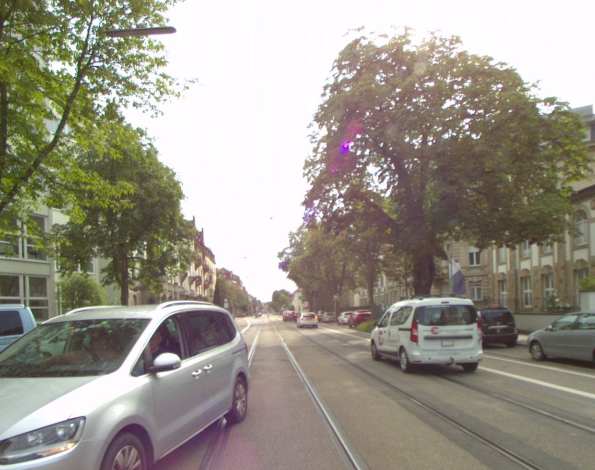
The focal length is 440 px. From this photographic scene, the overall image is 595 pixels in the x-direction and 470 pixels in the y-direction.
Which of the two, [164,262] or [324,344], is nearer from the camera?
[324,344]

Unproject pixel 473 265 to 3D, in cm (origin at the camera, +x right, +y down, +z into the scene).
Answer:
(1776, 346, 4729)

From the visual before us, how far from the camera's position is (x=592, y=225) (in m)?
27.3

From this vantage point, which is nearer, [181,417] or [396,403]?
[181,417]

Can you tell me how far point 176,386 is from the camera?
13.1ft

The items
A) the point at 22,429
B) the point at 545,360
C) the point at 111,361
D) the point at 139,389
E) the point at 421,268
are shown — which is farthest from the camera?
the point at 421,268

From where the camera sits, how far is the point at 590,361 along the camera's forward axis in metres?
11.1

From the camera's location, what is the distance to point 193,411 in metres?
4.20

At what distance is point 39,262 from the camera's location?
2506 cm

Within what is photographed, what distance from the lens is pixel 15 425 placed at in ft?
8.91

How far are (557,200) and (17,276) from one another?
26.9 meters

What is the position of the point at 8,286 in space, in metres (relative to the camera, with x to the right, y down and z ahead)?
(-19.12, 3.31, 26.82)

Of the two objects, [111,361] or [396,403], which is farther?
[396,403]

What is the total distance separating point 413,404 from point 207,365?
4.25m

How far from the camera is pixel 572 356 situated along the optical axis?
11503 millimetres

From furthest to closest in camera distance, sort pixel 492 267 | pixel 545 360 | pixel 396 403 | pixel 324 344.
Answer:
pixel 492 267, pixel 324 344, pixel 545 360, pixel 396 403

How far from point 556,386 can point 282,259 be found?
63.2m

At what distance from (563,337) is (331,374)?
6.26 metres

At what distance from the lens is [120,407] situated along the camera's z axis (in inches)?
122

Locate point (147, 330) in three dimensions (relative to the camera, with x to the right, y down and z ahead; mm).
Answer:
(-1526, 945, 4142)

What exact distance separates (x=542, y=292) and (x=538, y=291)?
18.9 inches

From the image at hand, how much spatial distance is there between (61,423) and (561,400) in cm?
814

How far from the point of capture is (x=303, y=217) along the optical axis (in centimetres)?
2831
